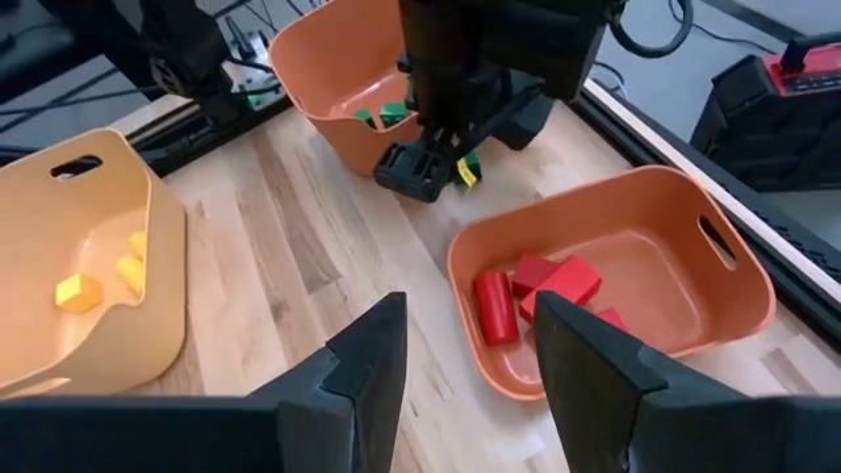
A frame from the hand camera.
Before grasping the green block at (392, 111), what lateral and vertical alignment move is needed?
5.2 centimetres to the left and 2.1 centimetres up.
How far is the small orange bin at (640, 222) displaced sideways from the gripper fingers?
18.4 centimetres to the right.
For alignment with the red block at (535, 268), is a left correction of the hand required? Return a boolean.
False
Along the tool's pointing axis, how far past the tip is the red block at (535, 268)?
24.3 centimetres.
How far away along the pointing direction is the green block at (392, 111) from the gripper fingertips?
43.2 centimetres.
Would the small orange bin at (640, 222) remain out ahead of the end effector after it moves 20 centimetres forward? Return a boolean.
True
